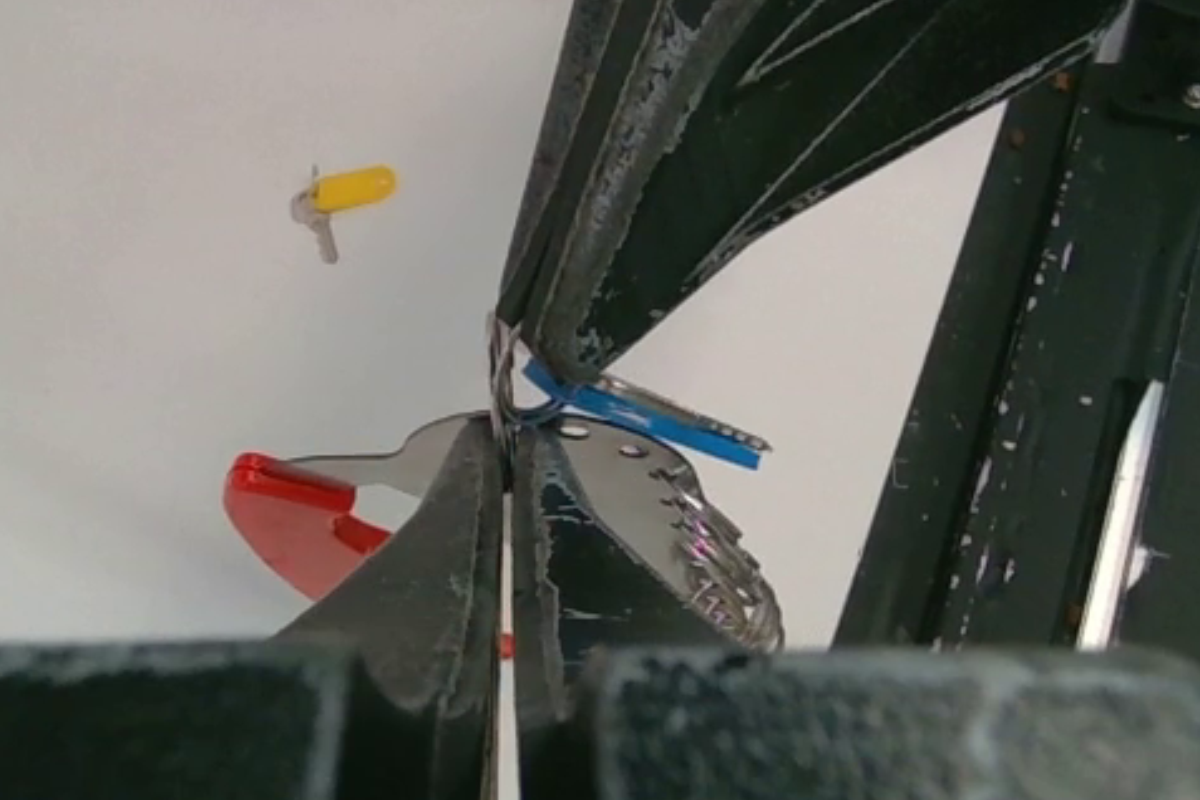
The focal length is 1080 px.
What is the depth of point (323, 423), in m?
0.526
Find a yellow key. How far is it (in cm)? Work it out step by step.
Pixel: (340, 189)
Opposite edges: (311, 198), (395, 181)
Span in pixels = √((395 − 311)² + (198 − 181)²) = 86 px
True span ≈ 4.7 cm
Depth = focal length × true span ÷ span in pixels = 1080 × 4.7 ÷ 86 = 59.0 cm
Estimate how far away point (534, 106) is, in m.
0.598
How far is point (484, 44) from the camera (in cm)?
63.1
